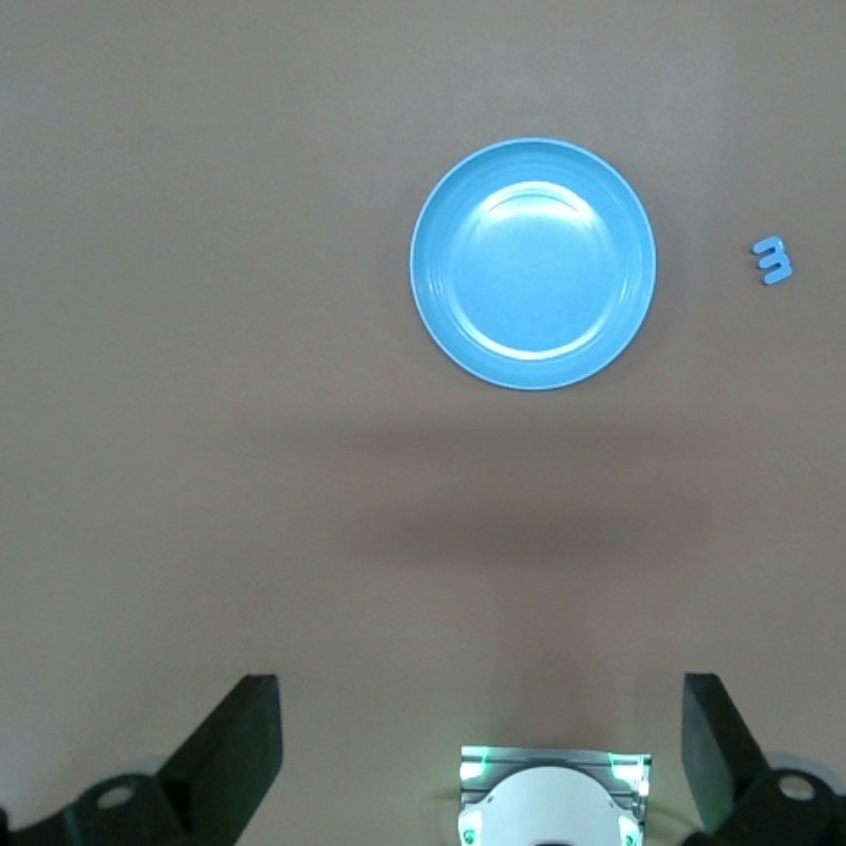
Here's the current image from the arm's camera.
Tell me the sideways distance I'd have to cover to line up with the blue plate at (x=533, y=265). (in centimeters) right by 1.4cm
What vertical jog, in the gripper's own frame, puts the fingertips in line with the blue plate at (x=533, y=265)? (in centimeters) up by 16.3cm
depth from camera for the blue plate at (x=533, y=265)
(in centimeters) 56.5cm
